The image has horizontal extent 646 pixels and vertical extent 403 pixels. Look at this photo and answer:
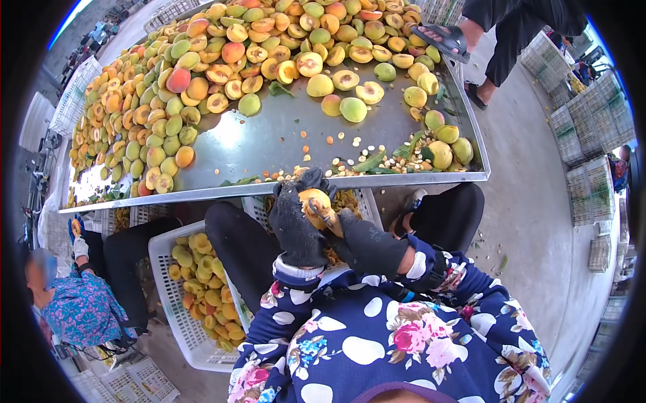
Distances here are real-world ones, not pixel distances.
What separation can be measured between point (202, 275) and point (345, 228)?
55.3cm

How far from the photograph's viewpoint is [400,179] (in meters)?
0.39

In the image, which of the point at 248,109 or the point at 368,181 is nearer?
the point at 368,181

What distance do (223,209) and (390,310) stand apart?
13.78 inches

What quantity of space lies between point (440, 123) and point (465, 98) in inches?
5.37

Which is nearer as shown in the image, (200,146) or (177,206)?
(200,146)

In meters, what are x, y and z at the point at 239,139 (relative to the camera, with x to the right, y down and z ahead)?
(-0.216, -0.146, 0.458)

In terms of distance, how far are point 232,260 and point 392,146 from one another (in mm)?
420

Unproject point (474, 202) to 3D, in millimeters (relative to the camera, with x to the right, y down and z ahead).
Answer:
(329, 7, 381)

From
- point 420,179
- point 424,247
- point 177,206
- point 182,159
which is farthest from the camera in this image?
point 177,206

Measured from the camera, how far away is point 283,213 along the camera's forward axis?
0.27 meters

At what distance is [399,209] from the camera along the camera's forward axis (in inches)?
32.17

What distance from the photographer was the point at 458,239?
0.39m

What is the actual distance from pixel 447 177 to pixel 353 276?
11.10 inches

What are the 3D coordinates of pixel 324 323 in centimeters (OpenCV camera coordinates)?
(-0.4, 16.7, 24.2)

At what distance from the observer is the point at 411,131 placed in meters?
0.46

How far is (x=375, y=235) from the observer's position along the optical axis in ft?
0.90

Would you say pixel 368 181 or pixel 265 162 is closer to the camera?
pixel 368 181

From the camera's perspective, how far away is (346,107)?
433 mm

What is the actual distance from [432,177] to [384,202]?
1.453ft

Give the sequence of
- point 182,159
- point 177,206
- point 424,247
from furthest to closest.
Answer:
point 177,206
point 182,159
point 424,247

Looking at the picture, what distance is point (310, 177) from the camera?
0.952 ft

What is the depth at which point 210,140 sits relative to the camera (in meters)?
0.46
